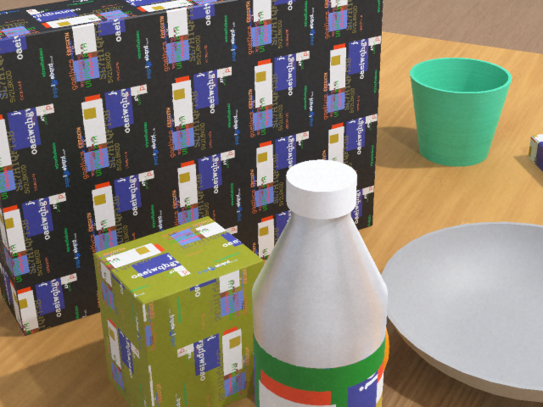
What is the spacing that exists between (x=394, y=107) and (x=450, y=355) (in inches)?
16.67

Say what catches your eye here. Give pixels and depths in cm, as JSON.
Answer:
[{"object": "cup", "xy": [457, 114], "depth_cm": 80.4}, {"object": "box", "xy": [179, 316], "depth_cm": 50.6}, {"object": "bottle", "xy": [319, 301], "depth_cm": 39.2}]

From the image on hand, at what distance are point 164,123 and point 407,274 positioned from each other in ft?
0.639

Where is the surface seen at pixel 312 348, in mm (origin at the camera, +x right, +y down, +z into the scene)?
(18, 63, 398)

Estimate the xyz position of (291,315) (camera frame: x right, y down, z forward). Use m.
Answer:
(0.009, 0.048, 0.396)

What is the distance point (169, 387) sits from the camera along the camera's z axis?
52.4 cm

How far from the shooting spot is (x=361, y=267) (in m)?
0.399

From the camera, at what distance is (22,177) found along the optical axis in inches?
22.50

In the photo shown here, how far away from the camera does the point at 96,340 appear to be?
0.616 metres

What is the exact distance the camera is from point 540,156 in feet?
2.710

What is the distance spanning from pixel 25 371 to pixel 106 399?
0.063 m

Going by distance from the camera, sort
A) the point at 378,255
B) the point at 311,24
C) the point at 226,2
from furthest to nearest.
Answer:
the point at 378,255
the point at 311,24
the point at 226,2

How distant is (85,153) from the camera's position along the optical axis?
586 mm

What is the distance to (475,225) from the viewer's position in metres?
0.664

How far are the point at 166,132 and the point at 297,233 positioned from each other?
23.8 cm

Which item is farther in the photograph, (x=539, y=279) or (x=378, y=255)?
(x=378, y=255)

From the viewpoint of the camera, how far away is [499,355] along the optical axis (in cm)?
58.8

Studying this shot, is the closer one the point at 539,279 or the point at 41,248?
the point at 41,248
